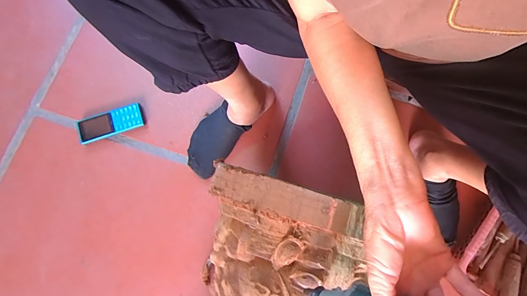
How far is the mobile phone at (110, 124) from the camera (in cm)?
57.2
